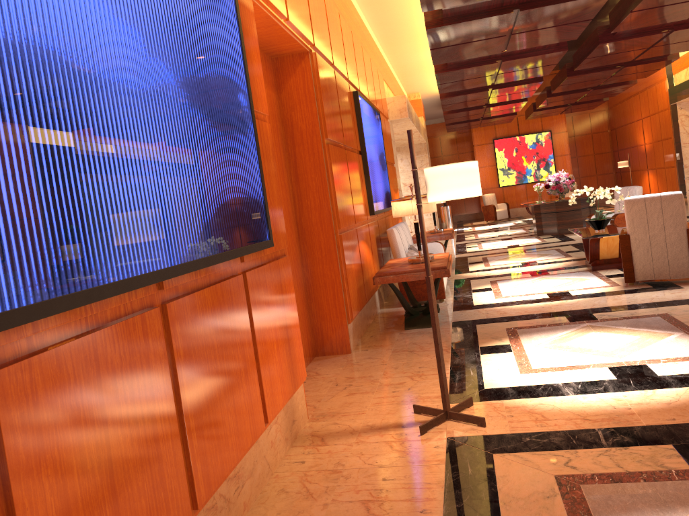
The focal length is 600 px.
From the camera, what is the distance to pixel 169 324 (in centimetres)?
210

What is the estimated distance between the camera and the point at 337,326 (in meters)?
5.21

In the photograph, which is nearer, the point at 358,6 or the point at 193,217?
the point at 193,217

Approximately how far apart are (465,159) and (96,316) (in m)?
22.8

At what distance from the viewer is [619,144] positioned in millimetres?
21568

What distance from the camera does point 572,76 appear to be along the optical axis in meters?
12.4

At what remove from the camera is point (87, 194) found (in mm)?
1641

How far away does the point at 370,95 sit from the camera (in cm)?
844

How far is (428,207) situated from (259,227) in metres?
3.16

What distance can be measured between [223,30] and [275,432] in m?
2.04

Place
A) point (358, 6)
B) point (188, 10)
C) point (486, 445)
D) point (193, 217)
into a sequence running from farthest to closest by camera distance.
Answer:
1. point (358, 6)
2. point (486, 445)
3. point (188, 10)
4. point (193, 217)

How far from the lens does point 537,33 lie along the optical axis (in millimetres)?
8267

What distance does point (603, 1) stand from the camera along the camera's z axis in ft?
23.5

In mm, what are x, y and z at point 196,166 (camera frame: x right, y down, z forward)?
(-585, -268, 2352)

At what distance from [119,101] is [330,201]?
336cm

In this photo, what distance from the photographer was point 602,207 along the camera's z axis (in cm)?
2014

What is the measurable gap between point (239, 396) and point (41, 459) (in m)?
1.23

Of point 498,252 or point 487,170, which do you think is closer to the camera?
point 498,252

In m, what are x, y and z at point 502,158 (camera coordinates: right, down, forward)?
(5.61, -2.70, 21.20)

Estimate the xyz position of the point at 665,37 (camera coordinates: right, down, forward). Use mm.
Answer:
(5276, -3245, 9811)

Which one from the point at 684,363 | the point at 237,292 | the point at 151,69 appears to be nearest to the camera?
the point at 151,69

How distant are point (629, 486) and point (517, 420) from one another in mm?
850

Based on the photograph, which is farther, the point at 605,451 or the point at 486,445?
the point at 486,445
